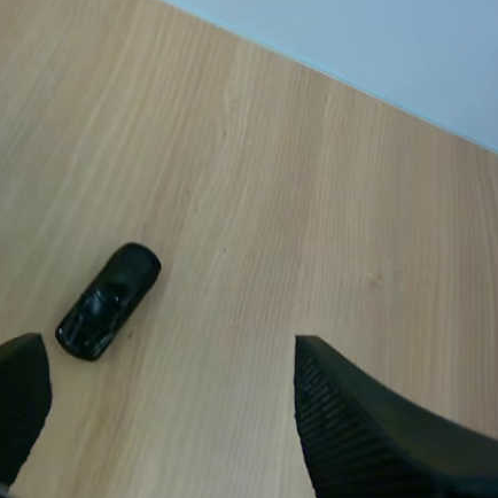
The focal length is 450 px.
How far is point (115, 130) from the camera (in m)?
0.291
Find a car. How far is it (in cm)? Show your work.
Position in the image: (102, 308)
Endpoints: (70, 353), (147, 248)
Apparent span = sqrt((147 - 70)^2 + (353 - 248)^2) = 130 px
Actual span ≈ 6.8 cm
Distance from the camera = focal length * actual span / apparent span = 450 * 6.8 / 130 = 23.5 cm
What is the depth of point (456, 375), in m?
0.309
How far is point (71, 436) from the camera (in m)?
0.221
